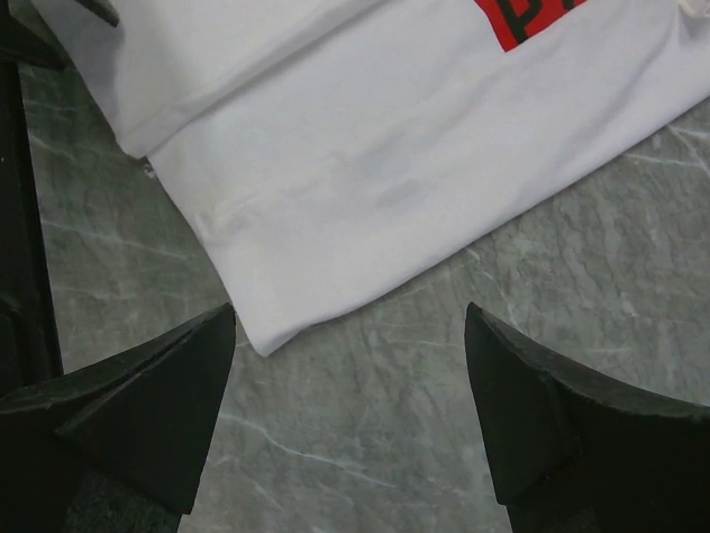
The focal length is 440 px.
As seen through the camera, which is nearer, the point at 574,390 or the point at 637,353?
the point at 574,390

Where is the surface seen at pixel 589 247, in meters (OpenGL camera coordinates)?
(0.146, 0.012, -0.271)

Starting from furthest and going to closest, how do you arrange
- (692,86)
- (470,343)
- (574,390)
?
1. (692,86)
2. (470,343)
3. (574,390)

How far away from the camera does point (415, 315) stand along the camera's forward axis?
27.2 cm

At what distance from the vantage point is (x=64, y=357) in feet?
0.90

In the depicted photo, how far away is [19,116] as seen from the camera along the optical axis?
0.894 ft

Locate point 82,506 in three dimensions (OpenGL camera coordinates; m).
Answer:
(-0.045, -0.040, -0.073)

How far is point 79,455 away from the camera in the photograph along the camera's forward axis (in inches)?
2.78

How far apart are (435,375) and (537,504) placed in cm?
18.8

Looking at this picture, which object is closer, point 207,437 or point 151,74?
point 207,437

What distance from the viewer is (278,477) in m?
0.28

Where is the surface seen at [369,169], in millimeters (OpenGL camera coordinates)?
(9, 59, -267)

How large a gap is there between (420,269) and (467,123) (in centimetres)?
9.3

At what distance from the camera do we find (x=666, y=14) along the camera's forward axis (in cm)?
26.2

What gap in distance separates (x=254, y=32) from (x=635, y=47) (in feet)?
0.76

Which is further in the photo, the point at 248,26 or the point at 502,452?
the point at 248,26

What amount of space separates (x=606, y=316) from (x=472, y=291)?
3.37 inches

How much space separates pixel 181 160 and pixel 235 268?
2.88 inches

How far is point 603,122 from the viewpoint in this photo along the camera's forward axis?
261 millimetres

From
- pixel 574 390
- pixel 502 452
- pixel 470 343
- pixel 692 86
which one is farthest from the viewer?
pixel 692 86

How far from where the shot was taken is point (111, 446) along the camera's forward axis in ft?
0.26

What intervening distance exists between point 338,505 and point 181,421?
7.98 inches

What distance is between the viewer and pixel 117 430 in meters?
0.08
